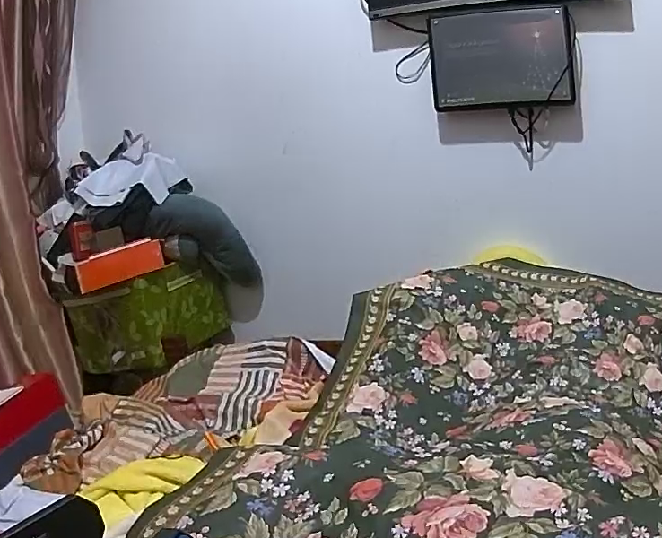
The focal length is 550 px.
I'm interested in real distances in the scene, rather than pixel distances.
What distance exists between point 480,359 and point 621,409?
220 mm

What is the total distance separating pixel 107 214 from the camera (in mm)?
1635

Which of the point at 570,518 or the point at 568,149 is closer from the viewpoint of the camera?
the point at 570,518

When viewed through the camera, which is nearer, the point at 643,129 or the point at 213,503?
the point at 213,503

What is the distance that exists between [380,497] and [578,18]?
139.9cm

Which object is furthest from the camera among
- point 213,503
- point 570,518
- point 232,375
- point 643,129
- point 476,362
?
point 643,129

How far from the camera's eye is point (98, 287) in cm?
156.5

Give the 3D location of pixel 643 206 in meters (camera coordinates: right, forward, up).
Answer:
(0.832, 1.339, 0.203)

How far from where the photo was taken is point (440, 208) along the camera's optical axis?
1598 mm

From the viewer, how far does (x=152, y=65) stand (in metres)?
1.90

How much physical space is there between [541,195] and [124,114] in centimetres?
153.7

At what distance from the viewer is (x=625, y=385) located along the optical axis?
2.084 feet

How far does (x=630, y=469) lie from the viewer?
0.43 metres

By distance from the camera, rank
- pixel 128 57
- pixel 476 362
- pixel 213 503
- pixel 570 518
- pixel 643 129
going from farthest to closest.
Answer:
pixel 128 57 > pixel 643 129 > pixel 476 362 > pixel 213 503 > pixel 570 518

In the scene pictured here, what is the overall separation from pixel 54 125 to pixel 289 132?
1028 millimetres

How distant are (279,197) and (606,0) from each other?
1157 mm

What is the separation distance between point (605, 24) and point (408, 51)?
0.56 m

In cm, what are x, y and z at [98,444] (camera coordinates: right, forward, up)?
(-44.8, 94.3, -30.3)

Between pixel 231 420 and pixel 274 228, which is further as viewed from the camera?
pixel 274 228

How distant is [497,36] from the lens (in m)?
1.34

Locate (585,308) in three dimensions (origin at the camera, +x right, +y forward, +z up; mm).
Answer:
(392, 798, -51)

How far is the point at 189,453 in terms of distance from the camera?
0.88 metres

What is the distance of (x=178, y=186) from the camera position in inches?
70.55
